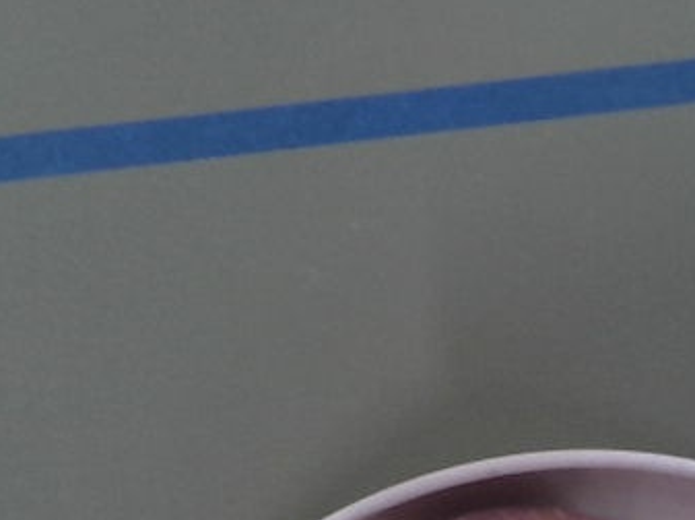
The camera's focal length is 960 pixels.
### For this image, determine the depth of pixel x=652, y=285.
a. 20 centimetres
b. 11 centimetres
c. 36 centimetres
d. 65 centimetres
a

### Depth of pixel x=693, y=401 from the viewer?
a. 13 centimetres
b. 20 centimetres
c. 30 centimetres
d. 8 centimetres
b

### need distance pixel x=436, y=413 to pixel x=29, y=128
a. 11 centimetres
b. 7 centimetres
c. 3 centimetres
d. 5 centimetres
a

### Give me the range from the camera to pixel x=9, y=312.
a. 44 centimetres
b. 21 centimetres
c. 10 centimetres
b

### Is distance camera to pixel x=29, y=128 smaller than 40 centimetres?
a. No
b. Yes
b

### So is pixel x=436, y=413 further from the camera than 10 centimetres, would you say?
a. Yes
b. No
a

